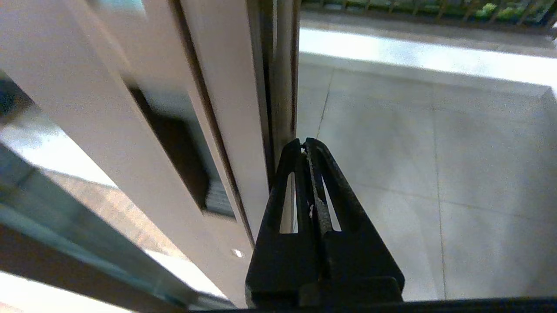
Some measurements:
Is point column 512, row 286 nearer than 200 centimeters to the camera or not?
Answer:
yes
